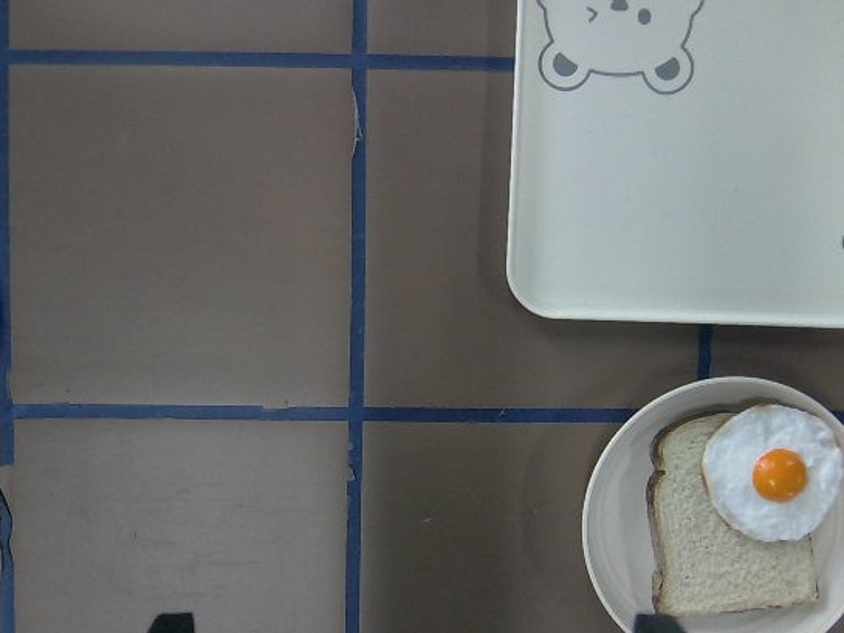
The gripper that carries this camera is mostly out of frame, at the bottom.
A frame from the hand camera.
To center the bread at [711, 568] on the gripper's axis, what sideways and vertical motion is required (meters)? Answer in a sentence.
The sideways and vertical offset from the gripper's axis to the bread at [711, 568] is 0.226 m right and 0.109 m down.

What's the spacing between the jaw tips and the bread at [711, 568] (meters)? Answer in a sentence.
The bread at [711, 568] is located 0.401 m from the end effector's fingertips.

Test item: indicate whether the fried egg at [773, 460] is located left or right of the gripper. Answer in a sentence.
To bring the tool in line with the fried egg at [773, 460], nudge it right.

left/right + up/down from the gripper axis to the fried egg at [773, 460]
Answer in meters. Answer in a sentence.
The sideways and vertical offset from the gripper's axis to the fried egg at [773, 460] is 0.261 m right and 0.034 m down.

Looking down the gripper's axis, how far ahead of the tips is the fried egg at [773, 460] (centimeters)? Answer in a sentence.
For the fingertips to be even with the fried egg at [773, 460], the arm must advance 31.0 cm.

